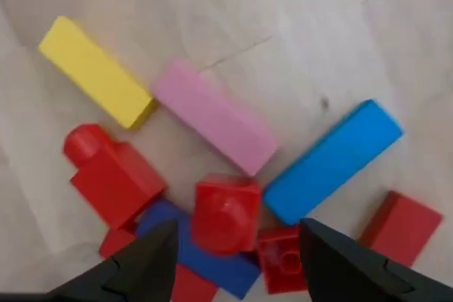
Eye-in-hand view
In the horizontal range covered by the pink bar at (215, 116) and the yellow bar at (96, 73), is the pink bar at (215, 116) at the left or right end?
right
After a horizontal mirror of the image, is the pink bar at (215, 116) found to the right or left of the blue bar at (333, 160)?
right
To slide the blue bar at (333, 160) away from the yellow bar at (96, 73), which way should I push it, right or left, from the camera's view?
right
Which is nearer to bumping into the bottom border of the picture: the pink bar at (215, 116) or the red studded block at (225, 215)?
the red studded block
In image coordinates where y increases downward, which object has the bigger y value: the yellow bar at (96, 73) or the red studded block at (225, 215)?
the red studded block
